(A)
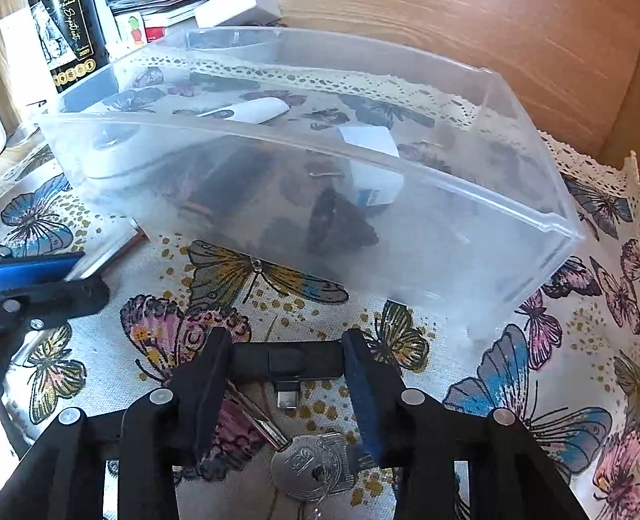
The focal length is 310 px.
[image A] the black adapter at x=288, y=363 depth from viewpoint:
11.0 centimetres
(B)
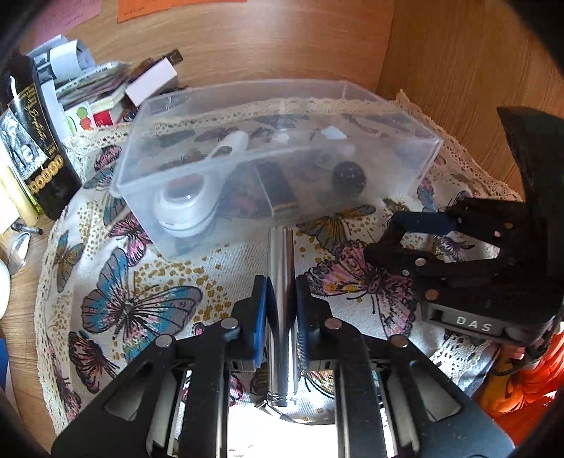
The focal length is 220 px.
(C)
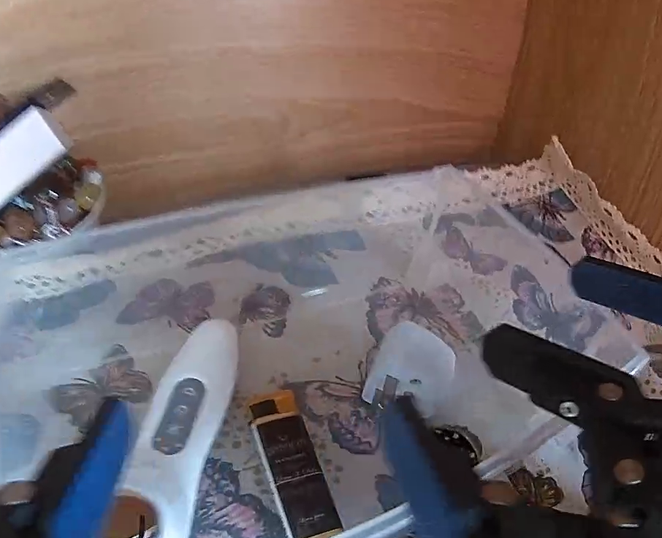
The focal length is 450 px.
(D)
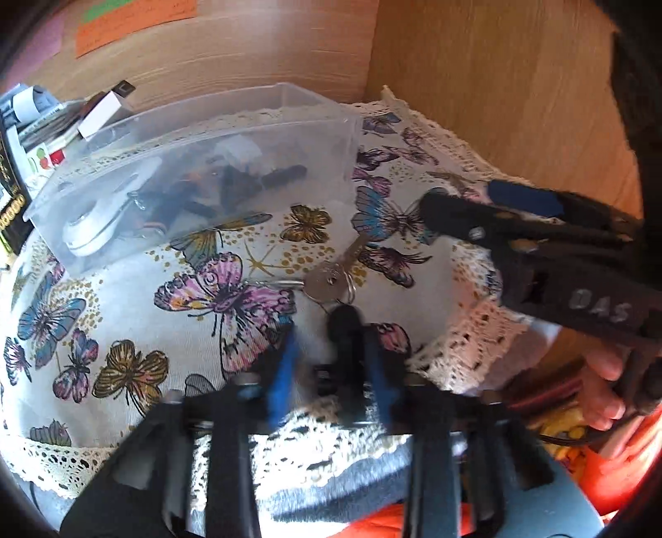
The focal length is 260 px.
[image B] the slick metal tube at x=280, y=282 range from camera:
11.1 centimetres
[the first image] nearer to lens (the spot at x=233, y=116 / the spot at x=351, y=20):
the spot at x=233, y=116
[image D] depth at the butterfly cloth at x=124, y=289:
12.7 centimetres
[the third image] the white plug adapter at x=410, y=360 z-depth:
19.8 centimetres
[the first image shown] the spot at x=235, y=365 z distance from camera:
10.8 centimetres
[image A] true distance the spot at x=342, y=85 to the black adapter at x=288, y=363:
25.6 centimetres
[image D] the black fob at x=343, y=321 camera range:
12.2 centimetres
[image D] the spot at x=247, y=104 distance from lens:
23.9 centimetres
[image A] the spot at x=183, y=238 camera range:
14.9 centimetres
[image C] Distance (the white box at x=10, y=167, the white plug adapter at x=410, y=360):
23.8 centimetres
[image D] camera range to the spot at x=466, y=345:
11.6 centimetres
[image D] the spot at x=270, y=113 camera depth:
31.5 centimetres
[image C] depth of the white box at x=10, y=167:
20.2 centimetres
